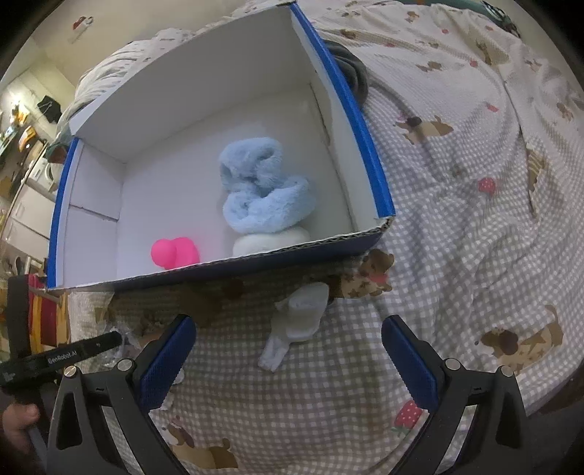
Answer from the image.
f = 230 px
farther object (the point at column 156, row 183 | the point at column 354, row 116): point at column 156, row 183
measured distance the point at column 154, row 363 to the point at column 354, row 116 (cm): 13.0
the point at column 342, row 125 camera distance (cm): 11.3
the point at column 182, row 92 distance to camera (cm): 19.6
